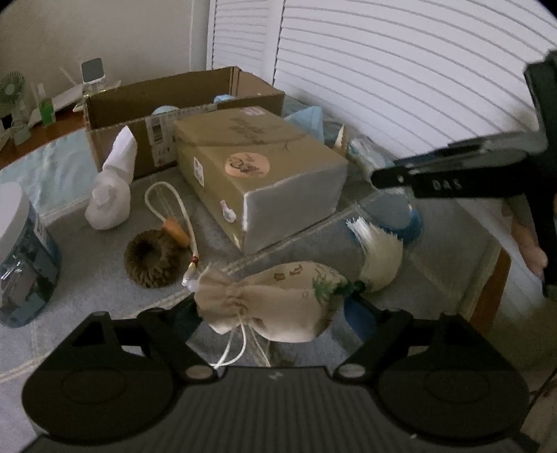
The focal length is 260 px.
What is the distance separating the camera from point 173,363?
0.204 feet

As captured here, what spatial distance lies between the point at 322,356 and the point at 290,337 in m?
0.036

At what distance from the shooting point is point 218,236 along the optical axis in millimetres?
202

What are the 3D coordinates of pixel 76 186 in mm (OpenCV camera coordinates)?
(-223, -53, 225)

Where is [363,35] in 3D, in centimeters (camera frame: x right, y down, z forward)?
(13.7, -30.6, 29.7)

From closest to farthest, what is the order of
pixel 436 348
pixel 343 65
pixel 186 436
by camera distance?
pixel 186 436
pixel 436 348
pixel 343 65

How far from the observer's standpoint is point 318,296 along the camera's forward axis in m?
0.129

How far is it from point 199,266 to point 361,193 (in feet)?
0.589

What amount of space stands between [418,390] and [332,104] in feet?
1.512

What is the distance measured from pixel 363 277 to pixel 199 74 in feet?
1.130

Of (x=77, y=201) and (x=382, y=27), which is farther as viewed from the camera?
(x=382, y=27)

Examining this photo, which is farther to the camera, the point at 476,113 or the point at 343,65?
the point at 343,65

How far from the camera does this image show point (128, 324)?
0.083 metres

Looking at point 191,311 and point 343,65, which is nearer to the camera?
point 191,311

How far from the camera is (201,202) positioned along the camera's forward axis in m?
0.224

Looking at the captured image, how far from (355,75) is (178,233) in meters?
0.365

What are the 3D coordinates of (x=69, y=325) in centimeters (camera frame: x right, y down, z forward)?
(-14.6, 6.5, 13.2)

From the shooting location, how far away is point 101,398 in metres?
0.041

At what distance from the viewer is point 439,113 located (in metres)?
0.268

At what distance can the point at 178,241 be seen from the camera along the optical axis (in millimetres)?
185

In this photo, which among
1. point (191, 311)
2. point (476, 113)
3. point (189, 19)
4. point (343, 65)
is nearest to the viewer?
point (191, 311)

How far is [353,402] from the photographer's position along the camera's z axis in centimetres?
4.7

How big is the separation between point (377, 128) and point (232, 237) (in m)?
0.309
